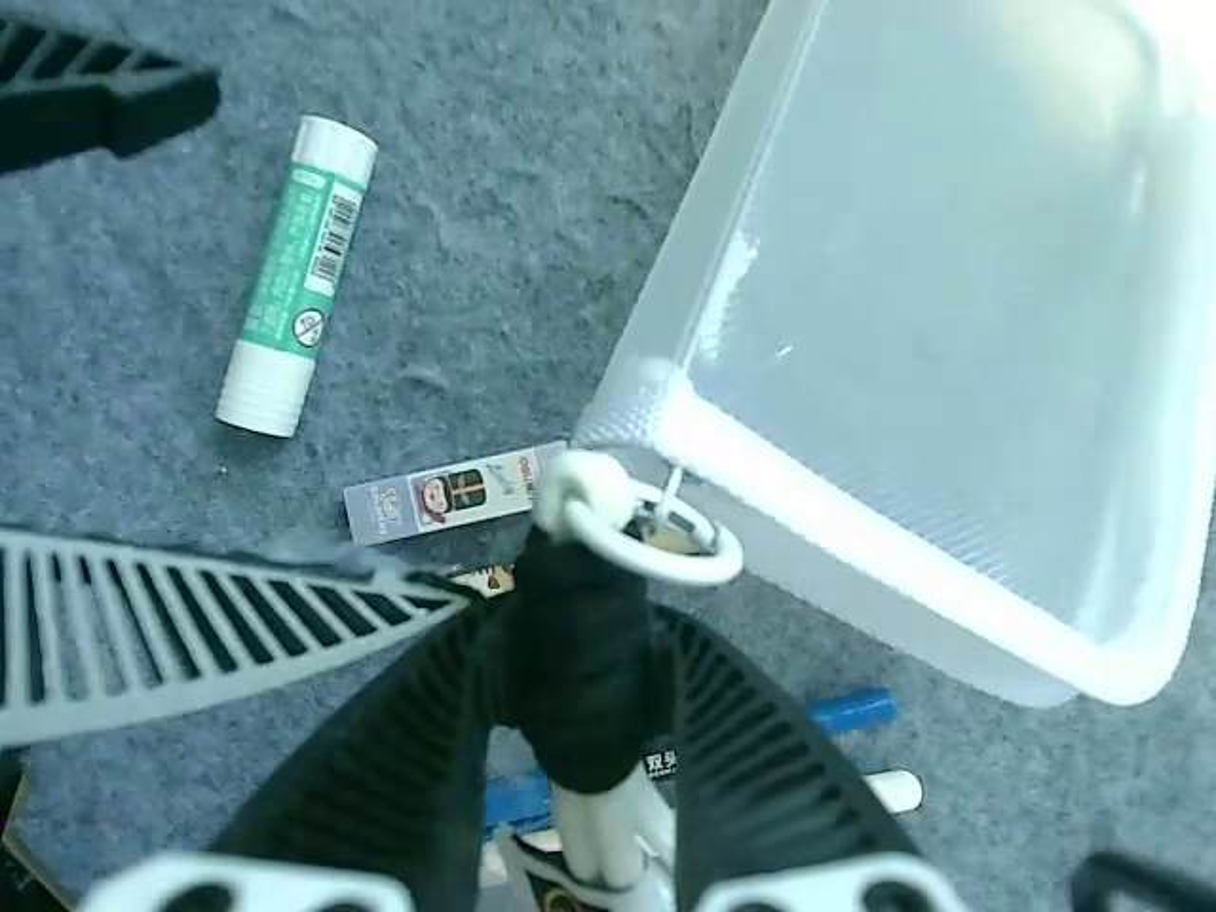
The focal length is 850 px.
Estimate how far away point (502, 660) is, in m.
0.112
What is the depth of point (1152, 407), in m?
0.254
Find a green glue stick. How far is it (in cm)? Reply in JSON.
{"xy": [295, 276], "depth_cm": 22.1}
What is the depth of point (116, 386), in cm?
23.5
